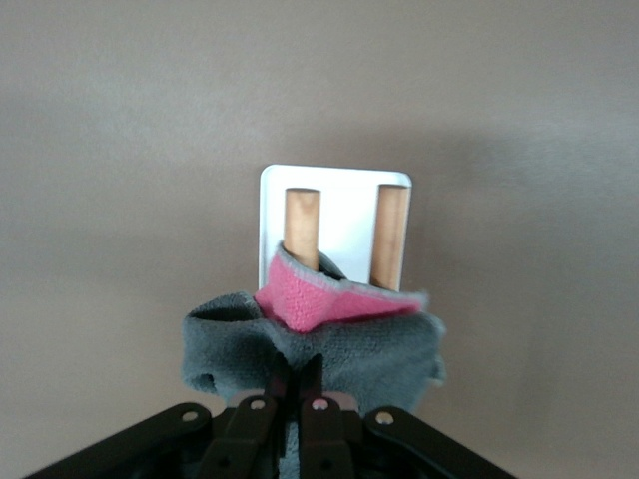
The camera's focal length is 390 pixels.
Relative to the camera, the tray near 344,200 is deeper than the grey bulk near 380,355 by 11.5 cm.
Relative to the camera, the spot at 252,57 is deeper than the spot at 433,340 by 9.2 cm.
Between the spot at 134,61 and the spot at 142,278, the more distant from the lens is the spot at 142,278.
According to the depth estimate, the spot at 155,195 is 28.6 cm from the camera.
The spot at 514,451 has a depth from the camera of 34.1 cm.
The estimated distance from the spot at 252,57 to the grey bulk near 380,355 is 21.2 cm.
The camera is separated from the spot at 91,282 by 30.5 cm.
